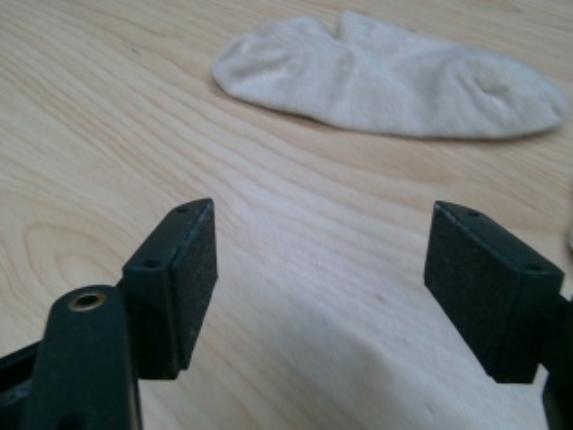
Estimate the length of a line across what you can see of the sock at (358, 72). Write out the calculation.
Physical span ≈ 17.4 cm
Edge pixels: (236, 39), (554, 127)
Span in pixels = √((554 - 236)² + (127 - 39)²) = 330 px
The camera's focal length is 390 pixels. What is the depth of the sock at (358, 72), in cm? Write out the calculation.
Distance from the camera = focal length · physical span / span in pixels = 390 · 17.4 / 330 = 20.6 cm
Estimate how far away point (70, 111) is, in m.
0.196
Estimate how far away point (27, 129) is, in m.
0.189
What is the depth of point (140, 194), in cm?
16.6
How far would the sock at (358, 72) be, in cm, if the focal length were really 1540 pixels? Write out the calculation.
Distance from the camera = focal length · physical span / span in pixels = 1540 · 17.4 / 330 = 81.2 cm
